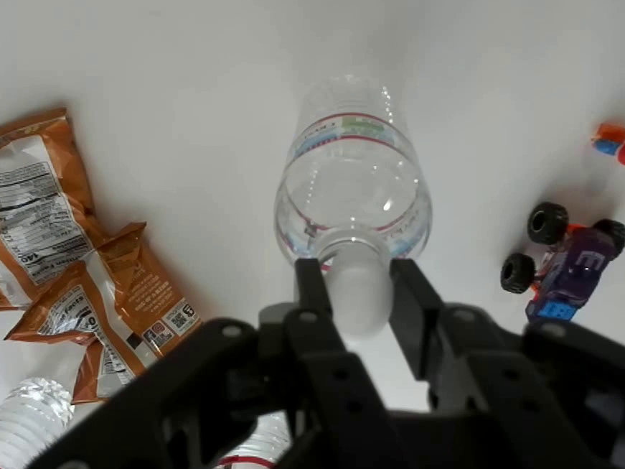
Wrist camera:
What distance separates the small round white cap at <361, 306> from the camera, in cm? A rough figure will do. I'd say 17 centimeters.
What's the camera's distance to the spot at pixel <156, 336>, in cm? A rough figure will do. Its depth is about 39 centimeters.
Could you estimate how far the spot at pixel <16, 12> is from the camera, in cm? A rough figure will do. The depth is 32 centimeters.
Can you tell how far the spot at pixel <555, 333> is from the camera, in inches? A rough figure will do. I'd say 5 inches.
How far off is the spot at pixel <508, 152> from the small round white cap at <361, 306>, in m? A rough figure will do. Close to 0.23 meters.
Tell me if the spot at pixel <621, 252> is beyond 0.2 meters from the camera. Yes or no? yes
